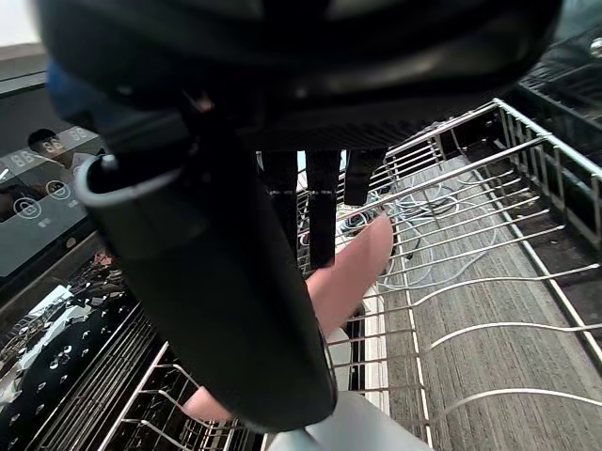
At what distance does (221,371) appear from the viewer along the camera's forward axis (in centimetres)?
6.5

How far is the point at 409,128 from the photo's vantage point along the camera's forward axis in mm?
64

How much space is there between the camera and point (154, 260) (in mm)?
50

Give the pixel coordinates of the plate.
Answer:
[343,272]

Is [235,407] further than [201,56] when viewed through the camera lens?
Yes

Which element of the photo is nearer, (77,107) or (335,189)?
(77,107)

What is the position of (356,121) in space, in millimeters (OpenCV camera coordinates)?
(11, -23, 60)

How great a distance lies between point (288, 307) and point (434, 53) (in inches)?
2.20

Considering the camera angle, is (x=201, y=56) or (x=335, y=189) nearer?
(x=201, y=56)

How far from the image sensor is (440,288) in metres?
0.342

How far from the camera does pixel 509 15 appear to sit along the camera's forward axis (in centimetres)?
4.2

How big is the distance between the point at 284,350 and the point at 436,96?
0.206ft

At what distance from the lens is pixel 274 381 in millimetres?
70

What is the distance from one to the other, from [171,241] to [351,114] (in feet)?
0.138

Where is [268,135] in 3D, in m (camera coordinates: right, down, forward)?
(-0.008, -0.020, 0.062)

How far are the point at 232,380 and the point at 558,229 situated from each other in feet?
1.157

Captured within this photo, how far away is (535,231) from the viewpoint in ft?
0.994

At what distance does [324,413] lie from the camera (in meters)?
0.084
